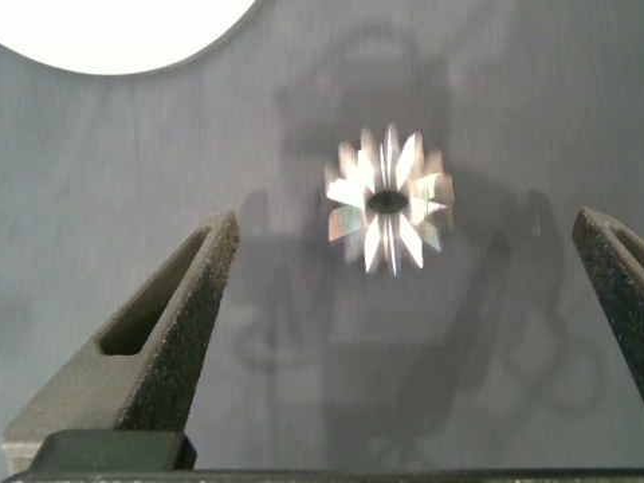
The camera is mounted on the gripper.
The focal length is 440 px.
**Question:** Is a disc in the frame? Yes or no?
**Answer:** Yes

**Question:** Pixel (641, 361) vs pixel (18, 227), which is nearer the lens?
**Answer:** Pixel (641, 361)

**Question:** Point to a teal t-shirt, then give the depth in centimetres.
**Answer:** I don't see any teal t-shirt in this image.

